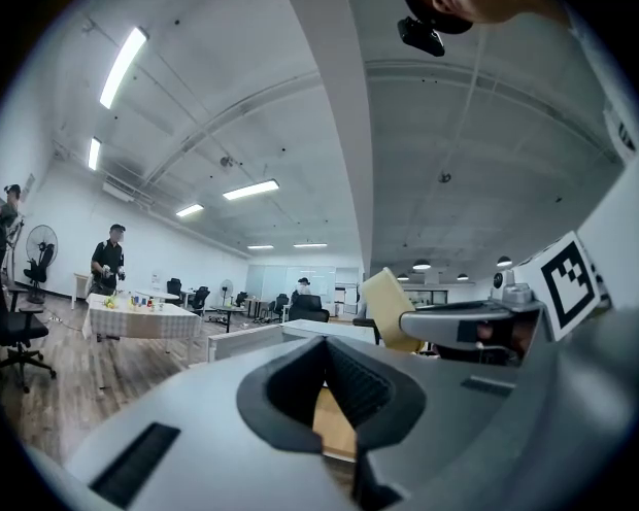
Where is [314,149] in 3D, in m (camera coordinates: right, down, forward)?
(-0.088, -1.935, 2.535)

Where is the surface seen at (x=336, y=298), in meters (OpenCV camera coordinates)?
(0.640, 1.618, 5.714)

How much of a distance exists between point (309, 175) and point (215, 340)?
3.479m

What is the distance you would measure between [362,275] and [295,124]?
16.620 ft

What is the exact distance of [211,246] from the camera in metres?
5.492

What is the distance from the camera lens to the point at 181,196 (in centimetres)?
371.3

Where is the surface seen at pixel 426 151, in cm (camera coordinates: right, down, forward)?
(182.9, -179.9, 208.2)

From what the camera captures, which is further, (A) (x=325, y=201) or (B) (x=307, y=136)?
(A) (x=325, y=201)

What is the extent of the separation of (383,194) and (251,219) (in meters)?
4.395

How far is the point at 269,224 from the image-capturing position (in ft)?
18.302

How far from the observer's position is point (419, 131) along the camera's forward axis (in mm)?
1772

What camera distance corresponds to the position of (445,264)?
595.7 centimetres

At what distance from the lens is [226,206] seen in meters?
4.459

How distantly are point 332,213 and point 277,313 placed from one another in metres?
4.235

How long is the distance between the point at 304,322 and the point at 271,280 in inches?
225.38

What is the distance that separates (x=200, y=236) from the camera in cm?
476.4

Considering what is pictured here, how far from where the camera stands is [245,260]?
22.803 feet

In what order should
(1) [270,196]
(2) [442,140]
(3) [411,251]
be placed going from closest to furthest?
1. (2) [442,140]
2. (1) [270,196]
3. (3) [411,251]

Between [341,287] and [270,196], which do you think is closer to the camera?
[270,196]

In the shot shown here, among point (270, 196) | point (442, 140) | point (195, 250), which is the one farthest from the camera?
point (195, 250)

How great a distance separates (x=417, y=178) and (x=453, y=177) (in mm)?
781

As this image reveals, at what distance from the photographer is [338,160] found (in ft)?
8.992

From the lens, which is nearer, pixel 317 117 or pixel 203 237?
pixel 317 117
